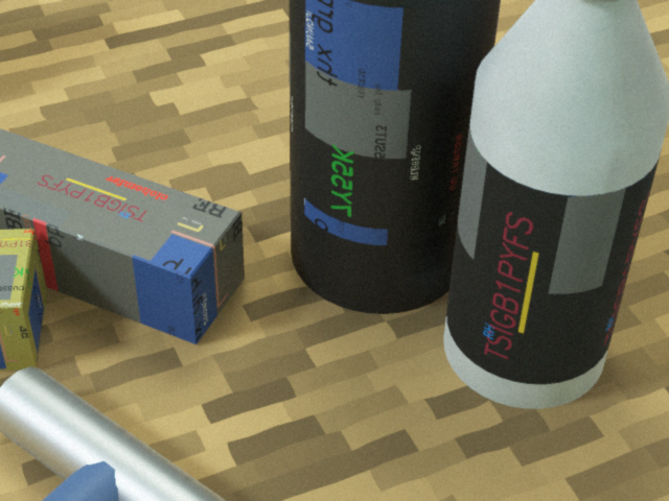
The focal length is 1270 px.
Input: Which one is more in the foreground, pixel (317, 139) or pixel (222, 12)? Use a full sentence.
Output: Measured from the camera, the closer of pixel (317, 139) and pixel (222, 12) is pixel (317, 139).
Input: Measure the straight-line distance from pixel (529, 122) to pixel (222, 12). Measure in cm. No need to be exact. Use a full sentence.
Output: The distance of pixel (529, 122) from pixel (222, 12) is about 31 cm.
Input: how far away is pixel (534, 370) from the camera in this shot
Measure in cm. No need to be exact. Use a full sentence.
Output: The image puts pixel (534, 370) at a depth of 47 cm.
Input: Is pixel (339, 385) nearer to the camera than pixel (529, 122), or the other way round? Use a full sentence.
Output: Between pixel (529, 122) and pixel (339, 385), the one that comes first in depth is pixel (529, 122).
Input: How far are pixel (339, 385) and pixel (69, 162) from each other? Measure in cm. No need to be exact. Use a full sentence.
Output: distance from pixel (339, 385) to pixel (69, 162) is roughly 15 cm
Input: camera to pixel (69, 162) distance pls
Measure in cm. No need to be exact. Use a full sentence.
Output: Pixel (69, 162) sits 53 cm from the camera.
